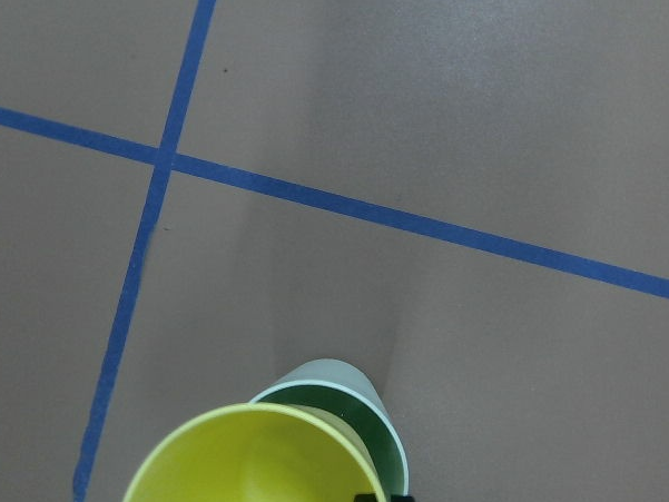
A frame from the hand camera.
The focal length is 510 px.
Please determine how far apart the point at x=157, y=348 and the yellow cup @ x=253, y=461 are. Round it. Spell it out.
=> twelve centimetres
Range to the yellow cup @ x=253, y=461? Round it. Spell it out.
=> twenty-one centimetres
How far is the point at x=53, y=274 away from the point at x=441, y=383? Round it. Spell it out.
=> twenty-three centimetres
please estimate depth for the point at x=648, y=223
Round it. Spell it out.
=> twenty-eight centimetres
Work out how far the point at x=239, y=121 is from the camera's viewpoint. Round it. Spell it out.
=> twenty-nine centimetres
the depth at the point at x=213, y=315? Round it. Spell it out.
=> thirty centimetres
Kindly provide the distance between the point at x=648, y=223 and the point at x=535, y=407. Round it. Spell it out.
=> twelve centimetres
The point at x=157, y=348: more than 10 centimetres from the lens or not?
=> yes
